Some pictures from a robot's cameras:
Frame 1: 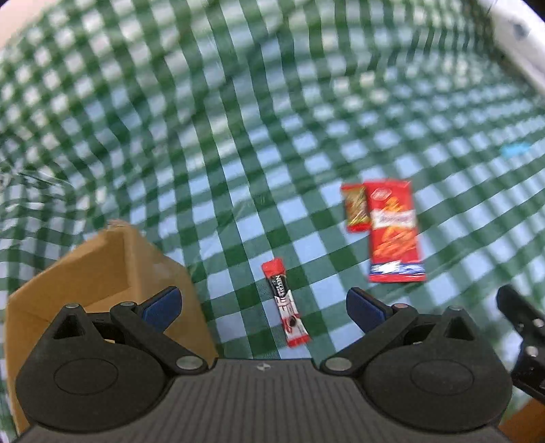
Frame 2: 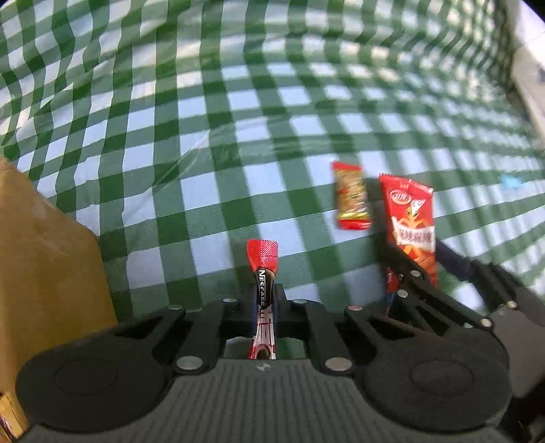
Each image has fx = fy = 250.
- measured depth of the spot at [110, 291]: 18.0cm
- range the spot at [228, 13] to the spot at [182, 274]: 31.9cm
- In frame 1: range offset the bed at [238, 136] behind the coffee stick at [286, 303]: 15.3cm
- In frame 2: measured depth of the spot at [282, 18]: 26.2cm
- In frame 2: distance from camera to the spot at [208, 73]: 27.0cm
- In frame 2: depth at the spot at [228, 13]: 23.9cm
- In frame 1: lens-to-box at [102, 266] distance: 23.7cm
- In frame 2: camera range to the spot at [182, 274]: 19.1cm
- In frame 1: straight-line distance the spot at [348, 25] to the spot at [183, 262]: 50.3cm
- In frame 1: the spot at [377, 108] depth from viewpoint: 38.1cm
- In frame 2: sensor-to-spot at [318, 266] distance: 20.1cm
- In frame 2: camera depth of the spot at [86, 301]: 13.3cm
